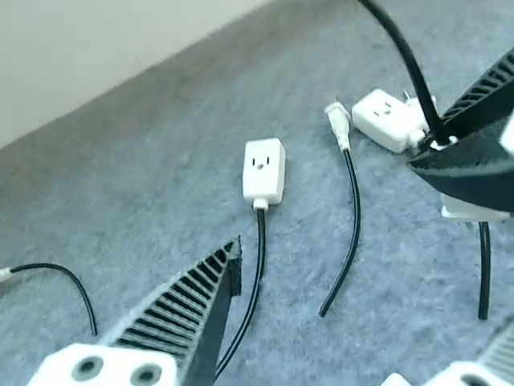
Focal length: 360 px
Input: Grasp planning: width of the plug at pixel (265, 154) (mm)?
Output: 32
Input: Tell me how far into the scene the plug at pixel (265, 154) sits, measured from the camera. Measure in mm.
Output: 282
